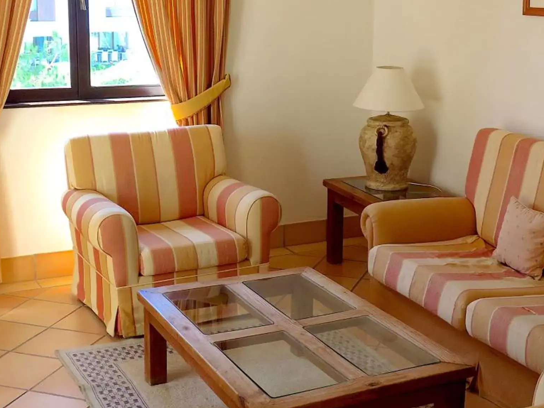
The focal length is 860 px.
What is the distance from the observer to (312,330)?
304 centimetres

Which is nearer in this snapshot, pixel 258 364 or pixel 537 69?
pixel 258 364

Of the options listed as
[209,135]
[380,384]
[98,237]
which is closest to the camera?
[380,384]

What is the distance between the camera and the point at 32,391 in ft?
11.3

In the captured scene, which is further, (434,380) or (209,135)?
(209,135)

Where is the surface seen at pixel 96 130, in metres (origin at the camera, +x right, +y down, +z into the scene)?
(-0.96, -0.41, 4.69)

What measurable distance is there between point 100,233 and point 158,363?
663mm

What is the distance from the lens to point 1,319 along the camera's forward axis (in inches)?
165

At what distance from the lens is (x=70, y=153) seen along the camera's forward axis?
425cm

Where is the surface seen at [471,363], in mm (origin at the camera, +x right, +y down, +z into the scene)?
(637, 507, 2753)

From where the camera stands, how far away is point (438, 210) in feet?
13.3

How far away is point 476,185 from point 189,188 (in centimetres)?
146

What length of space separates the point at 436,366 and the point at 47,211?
262 cm

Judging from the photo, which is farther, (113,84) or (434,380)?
(113,84)

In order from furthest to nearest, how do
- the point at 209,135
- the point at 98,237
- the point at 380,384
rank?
the point at 209,135 → the point at 98,237 → the point at 380,384

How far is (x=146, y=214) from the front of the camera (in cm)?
437

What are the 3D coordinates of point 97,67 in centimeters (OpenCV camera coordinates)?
(-95, -75, 469)

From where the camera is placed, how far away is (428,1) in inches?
188

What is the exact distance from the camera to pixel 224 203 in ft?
14.1

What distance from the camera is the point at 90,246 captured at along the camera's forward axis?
158 inches

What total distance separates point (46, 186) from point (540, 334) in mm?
2757

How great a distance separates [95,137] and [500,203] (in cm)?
201

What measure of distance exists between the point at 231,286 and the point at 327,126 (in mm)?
2017
